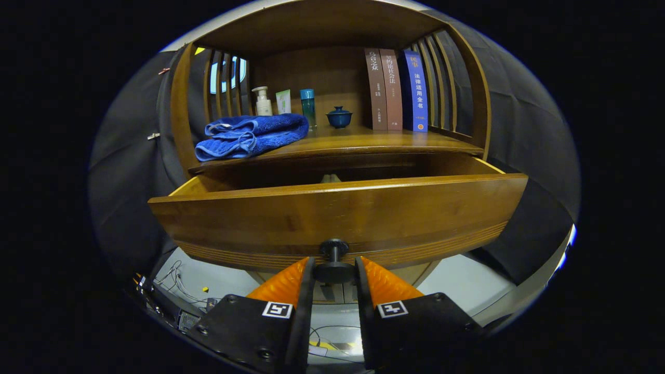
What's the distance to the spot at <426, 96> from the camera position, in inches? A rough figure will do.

12 inches

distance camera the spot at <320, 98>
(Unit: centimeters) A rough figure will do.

46 centimeters

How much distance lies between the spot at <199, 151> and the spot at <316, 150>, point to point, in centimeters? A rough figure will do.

23 centimeters

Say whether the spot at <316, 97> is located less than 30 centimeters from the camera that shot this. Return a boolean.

false

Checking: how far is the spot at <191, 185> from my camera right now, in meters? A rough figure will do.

0.21 meters

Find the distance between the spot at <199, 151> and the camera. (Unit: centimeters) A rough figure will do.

23 centimeters

